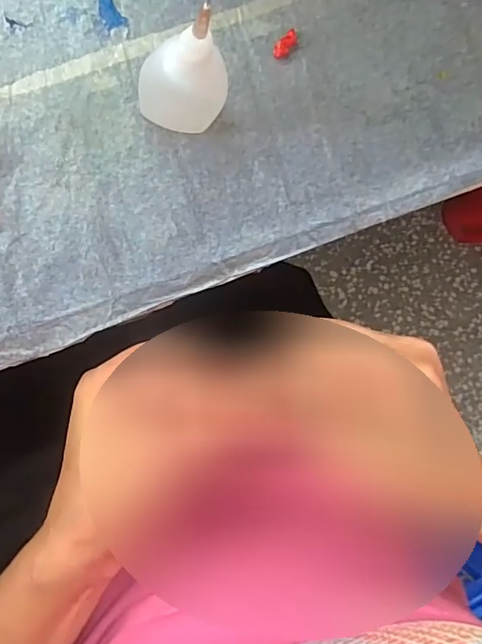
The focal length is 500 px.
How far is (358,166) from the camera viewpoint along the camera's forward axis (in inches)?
11.81

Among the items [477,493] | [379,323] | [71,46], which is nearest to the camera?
[477,493]

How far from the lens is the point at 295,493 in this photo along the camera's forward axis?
0.26 meters

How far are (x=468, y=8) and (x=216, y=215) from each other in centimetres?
20.2

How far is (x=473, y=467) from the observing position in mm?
233

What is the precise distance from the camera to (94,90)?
0.26 metres

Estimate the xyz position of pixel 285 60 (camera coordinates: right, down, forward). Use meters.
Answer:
(0.026, -0.155, 0.285)

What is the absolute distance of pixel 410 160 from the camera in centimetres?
30.9

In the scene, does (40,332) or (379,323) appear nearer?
(40,332)

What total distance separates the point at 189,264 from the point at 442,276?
3.073ft

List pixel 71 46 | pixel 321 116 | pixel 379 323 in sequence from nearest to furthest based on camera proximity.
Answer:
pixel 71 46 → pixel 321 116 → pixel 379 323

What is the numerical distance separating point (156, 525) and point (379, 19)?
0.31m

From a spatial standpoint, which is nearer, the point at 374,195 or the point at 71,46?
the point at 71,46

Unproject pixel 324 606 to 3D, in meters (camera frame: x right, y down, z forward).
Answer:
(0.035, 0.127, 0.261)

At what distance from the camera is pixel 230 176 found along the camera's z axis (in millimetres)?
286

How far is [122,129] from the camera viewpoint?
268 mm

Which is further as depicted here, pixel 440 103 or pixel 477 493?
pixel 440 103

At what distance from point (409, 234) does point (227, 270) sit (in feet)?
2.87

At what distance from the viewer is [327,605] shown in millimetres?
260

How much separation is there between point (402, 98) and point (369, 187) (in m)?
0.06

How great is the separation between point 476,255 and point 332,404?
3.242 feet

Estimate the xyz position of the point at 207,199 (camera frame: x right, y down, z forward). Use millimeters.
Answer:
(-20, -72, 283)

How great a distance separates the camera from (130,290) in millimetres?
281
